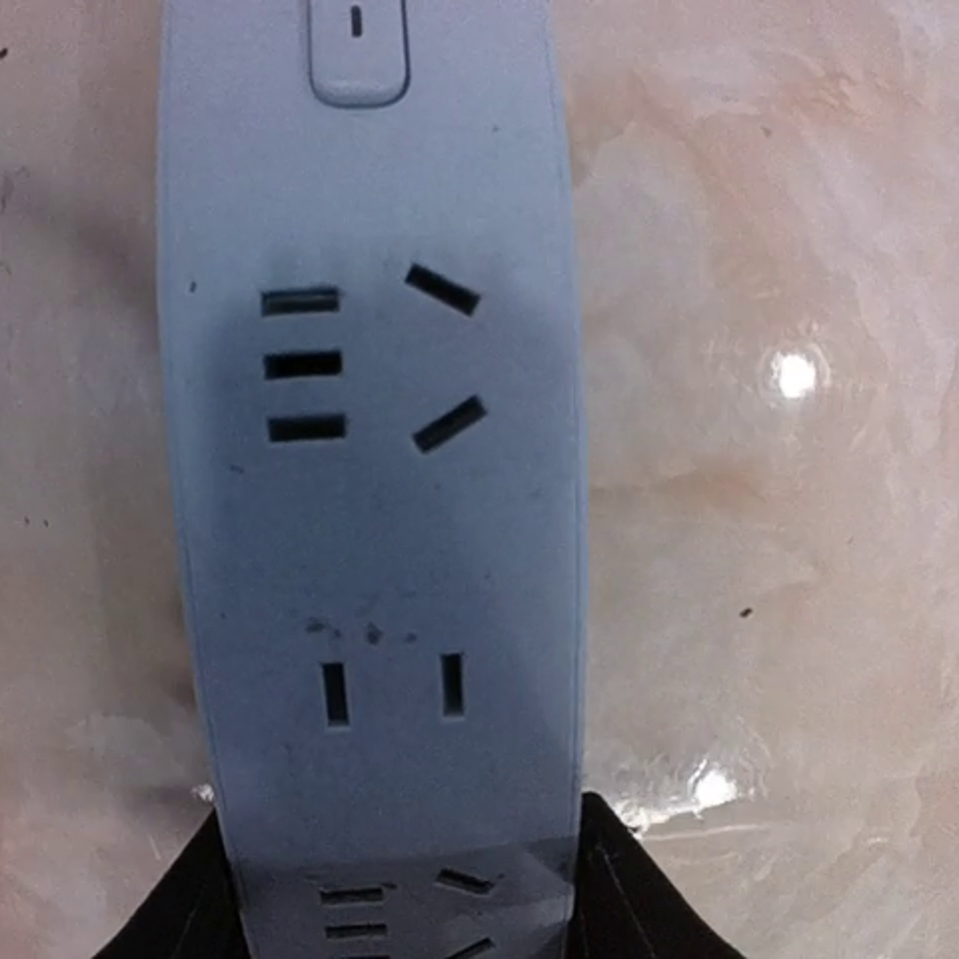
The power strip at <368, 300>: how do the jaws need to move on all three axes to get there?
Left: 4 millimeters, up: 73 millimeters and forward: 6 millimeters.
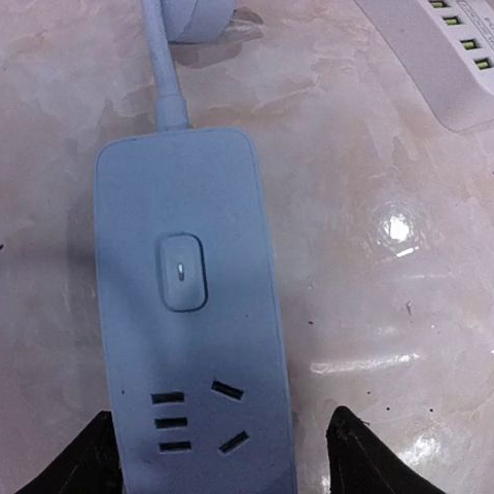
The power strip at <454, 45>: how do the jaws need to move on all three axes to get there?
Right: 86 millimeters, up: 110 millimeters and forward: 59 millimeters.
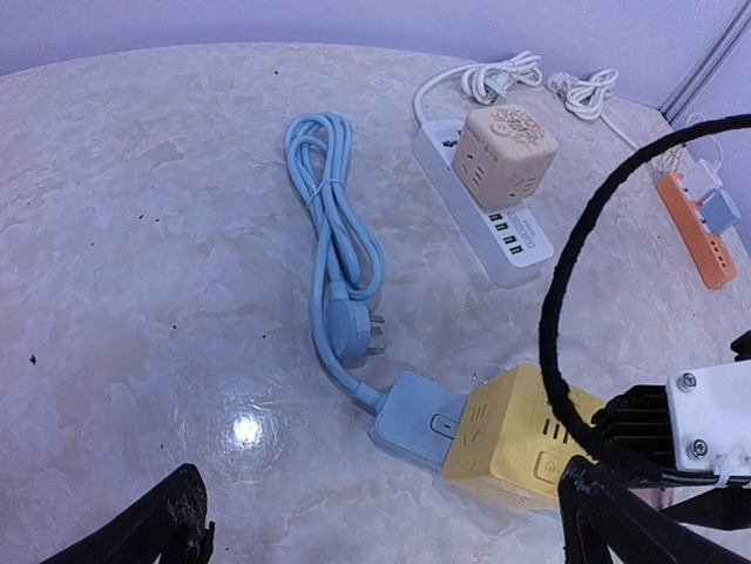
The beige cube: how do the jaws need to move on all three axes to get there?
Right: 88 millimeters, up: 51 millimeters and forward: 212 millimeters.
